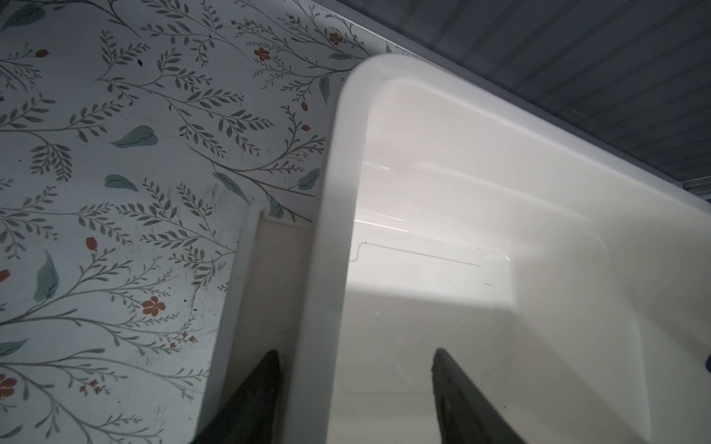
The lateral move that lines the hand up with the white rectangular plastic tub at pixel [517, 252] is 21.2 centimeters to the right.
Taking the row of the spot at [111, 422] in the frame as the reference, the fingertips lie above it.
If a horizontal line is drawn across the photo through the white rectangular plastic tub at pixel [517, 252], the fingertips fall below it.
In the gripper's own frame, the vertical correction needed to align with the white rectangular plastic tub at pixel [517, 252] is 9.0 centimeters down.
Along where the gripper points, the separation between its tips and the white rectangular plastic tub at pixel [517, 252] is 20.8 centimeters.
